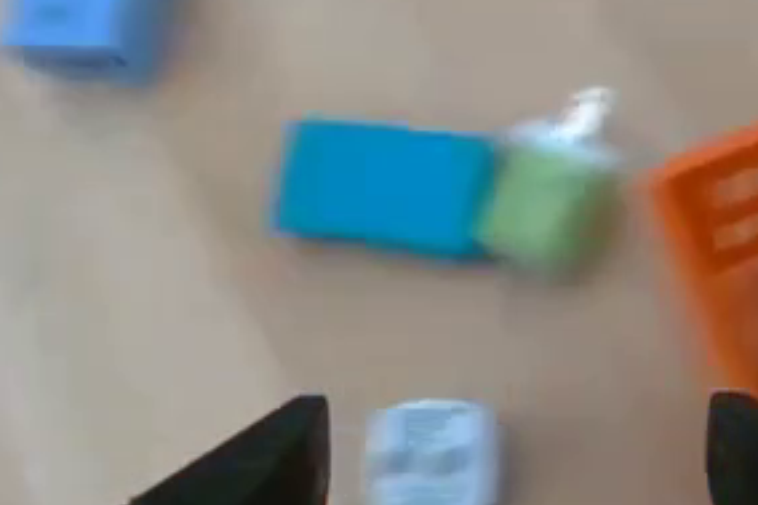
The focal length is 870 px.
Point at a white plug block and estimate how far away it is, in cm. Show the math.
Pixel: (431, 466)
Opposite edges: (366, 464), (497, 464)
Size in pixels = 497 - 366 = 131 px
Real size ≈ 3.3 cm
Depth = focal length * real size / size in pixels = 870 * 3.3 / 131 = 21.9 cm
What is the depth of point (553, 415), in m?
0.240
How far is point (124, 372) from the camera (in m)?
0.278
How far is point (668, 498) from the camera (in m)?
0.228
